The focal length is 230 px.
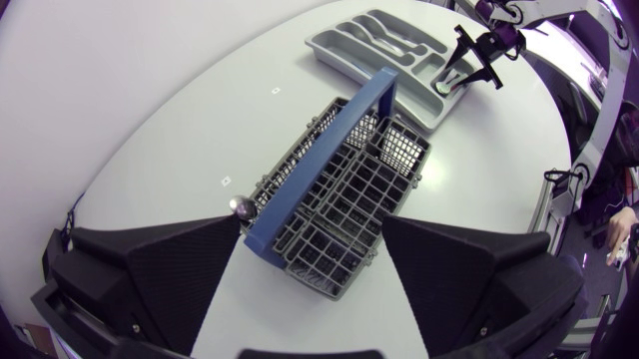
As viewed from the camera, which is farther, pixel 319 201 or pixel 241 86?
pixel 241 86

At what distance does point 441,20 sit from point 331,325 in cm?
93.0

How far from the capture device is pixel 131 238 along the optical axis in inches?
1.85

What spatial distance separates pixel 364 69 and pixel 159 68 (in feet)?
1.79

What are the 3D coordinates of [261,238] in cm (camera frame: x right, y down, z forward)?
(-3.3, 5.1, 14.4)

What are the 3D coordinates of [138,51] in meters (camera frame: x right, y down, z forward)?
(-0.440, -0.286, 0.402)

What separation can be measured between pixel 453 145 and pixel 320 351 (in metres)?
0.43

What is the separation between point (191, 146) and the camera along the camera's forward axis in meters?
0.46

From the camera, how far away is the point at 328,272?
0.21 metres

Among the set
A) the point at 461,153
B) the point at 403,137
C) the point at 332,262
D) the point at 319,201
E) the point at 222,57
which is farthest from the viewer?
the point at 222,57

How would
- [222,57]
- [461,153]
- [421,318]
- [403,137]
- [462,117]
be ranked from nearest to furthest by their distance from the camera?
[421,318] → [403,137] → [461,153] → [462,117] → [222,57]

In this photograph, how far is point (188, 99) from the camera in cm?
53.8

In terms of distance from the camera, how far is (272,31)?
0.63 m

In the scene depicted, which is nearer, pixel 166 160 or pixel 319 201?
pixel 319 201

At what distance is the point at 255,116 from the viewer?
18.51 inches

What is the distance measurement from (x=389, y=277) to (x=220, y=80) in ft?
1.96

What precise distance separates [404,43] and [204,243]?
61.6 centimetres

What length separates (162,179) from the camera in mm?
430

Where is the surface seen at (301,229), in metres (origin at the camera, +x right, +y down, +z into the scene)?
(-0.010, 0.070, 0.229)

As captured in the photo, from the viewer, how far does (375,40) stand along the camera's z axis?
53.2cm

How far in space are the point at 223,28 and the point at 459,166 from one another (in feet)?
2.27

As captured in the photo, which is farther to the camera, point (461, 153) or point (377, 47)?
point (377, 47)

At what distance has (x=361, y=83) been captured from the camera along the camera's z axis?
0.45 meters
